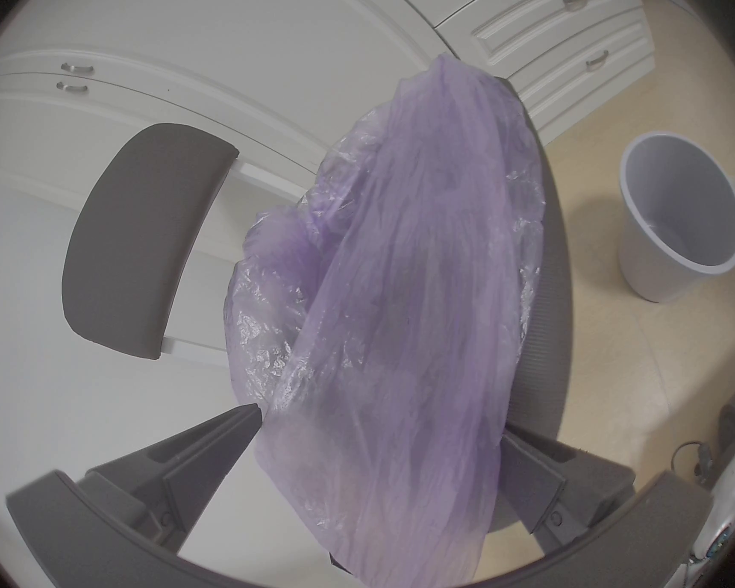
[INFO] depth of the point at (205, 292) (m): 0.70
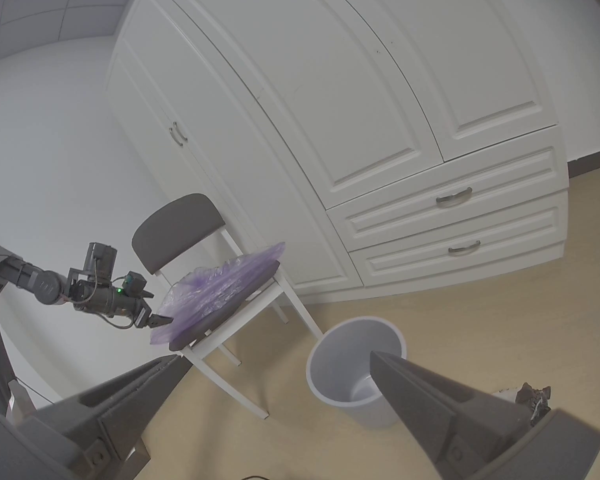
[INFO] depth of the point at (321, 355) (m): 0.47
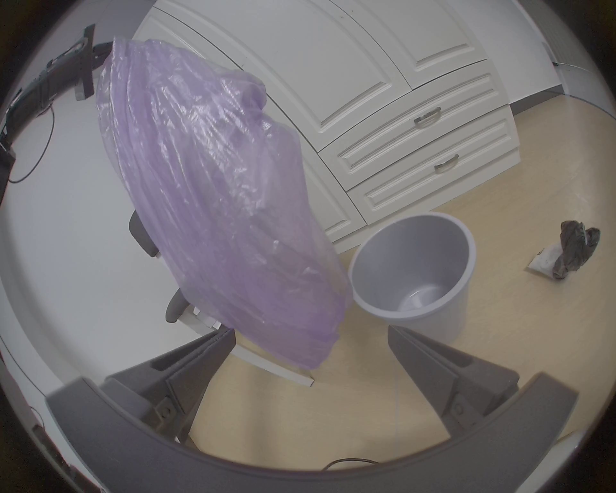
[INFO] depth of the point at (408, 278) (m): 0.40
